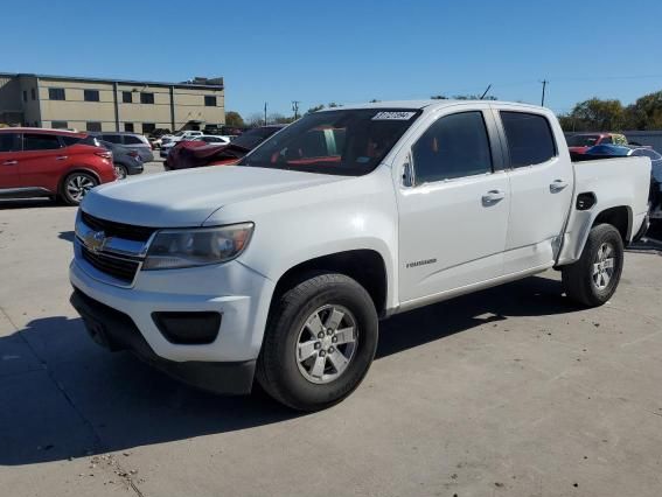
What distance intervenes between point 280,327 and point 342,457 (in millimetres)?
755

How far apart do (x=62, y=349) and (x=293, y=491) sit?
259 cm

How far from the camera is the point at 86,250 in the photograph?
154 inches

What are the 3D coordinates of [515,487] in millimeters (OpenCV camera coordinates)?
(882, 1142, 2995)

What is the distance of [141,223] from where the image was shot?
133 inches

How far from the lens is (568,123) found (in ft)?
233

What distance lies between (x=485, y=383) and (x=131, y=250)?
2.43 metres

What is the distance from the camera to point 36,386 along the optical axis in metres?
4.09

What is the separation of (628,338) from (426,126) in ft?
8.23

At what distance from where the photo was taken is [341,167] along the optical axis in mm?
4188

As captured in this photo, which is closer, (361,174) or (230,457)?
(230,457)

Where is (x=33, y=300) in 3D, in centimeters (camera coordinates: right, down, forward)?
(-283, 49, 599)

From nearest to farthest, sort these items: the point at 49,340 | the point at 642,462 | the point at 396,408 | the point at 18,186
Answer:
the point at 642,462, the point at 396,408, the point at 49,340, the point at 18,186

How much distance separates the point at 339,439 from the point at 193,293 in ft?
3.72

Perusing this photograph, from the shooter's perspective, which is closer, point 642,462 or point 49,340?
point 642,462

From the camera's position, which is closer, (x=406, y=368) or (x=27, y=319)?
(x=406, y=368)

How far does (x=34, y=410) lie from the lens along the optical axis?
3759mm

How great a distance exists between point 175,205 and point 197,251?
0.98 feet

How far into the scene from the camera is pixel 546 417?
12.2 feet

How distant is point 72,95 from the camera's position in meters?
75.8

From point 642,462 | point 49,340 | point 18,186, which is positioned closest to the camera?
point 642,462

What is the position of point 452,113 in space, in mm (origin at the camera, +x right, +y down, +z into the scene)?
(875, -972, 4522)

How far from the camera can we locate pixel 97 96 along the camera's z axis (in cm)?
7753
